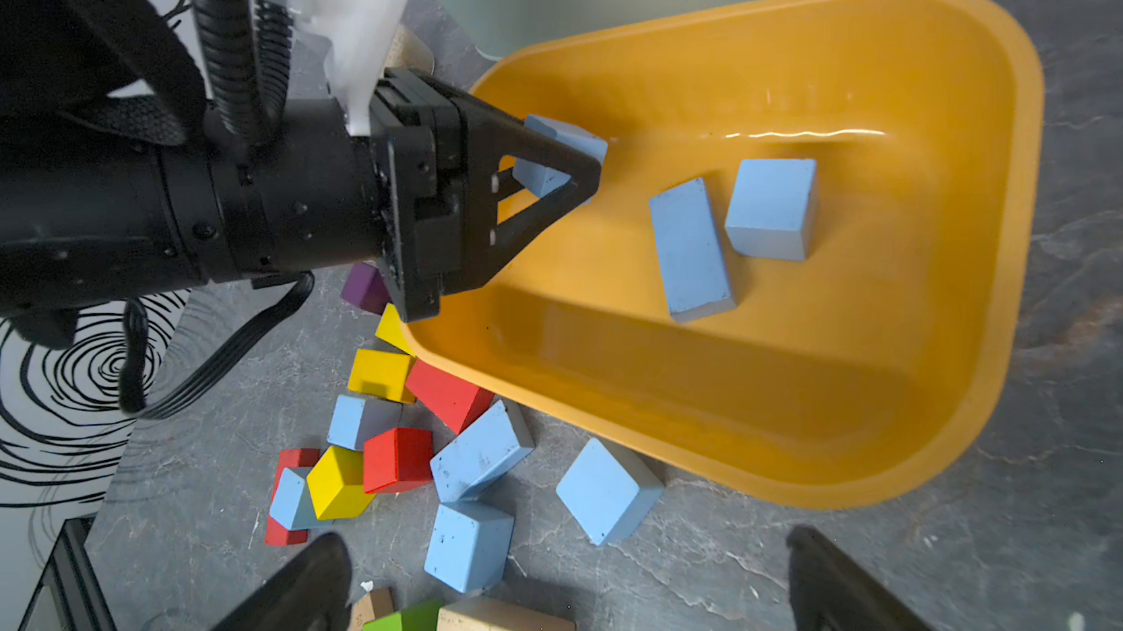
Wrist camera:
Input: If you sort the blue block at (690, 255) and the blue cube at (493, 443) by x ascending, which is at index 0, the blue block at (690, 255) or the blue cube at (493, 443)?
A: the blue block
B: the blue cube
Output: B
Input: In a coordinate system for this image where y increases upward, would the blue cube at (493, 443) get a higher y value than the light-blue cube at (776, 196)?
A: yes
B: no
Output: B
